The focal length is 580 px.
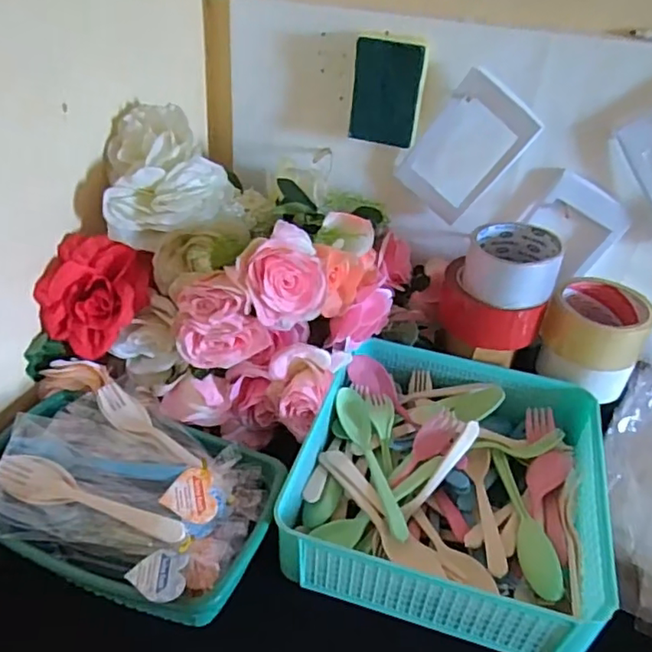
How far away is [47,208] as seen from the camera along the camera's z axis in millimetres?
512

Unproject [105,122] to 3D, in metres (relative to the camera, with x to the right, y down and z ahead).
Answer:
(-0.206, -0.191, 0.548)

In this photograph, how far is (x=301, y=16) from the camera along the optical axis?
1.957ft

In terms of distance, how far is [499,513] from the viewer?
1.659ft

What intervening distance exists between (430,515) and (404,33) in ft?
1.513

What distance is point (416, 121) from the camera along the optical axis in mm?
611

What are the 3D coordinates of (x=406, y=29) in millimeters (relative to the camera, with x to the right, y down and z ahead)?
(80, -293, 579)

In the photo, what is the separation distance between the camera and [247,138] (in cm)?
69.6

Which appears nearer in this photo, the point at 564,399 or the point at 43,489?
the point at 43,489

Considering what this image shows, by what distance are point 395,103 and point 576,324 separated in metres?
0.287

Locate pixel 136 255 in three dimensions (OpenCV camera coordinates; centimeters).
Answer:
(-17.7, -6.6, 54.5)

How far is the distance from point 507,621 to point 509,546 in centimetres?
6.1

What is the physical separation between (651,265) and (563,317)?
12.1 centimetres

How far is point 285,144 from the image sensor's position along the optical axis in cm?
66.7

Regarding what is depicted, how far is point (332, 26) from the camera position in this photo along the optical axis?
592 millimetres

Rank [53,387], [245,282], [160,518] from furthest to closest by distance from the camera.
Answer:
1. [53,387]
2. [245,282]
3. [160,518]

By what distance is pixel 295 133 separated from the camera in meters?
0.656

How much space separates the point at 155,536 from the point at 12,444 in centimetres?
14.0

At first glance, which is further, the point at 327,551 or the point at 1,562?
the point at 1,562

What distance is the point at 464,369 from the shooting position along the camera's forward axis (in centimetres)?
60.2

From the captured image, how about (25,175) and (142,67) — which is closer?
(25,175)

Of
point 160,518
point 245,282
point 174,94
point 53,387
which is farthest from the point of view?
point 174,94

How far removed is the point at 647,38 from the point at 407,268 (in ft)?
1.001
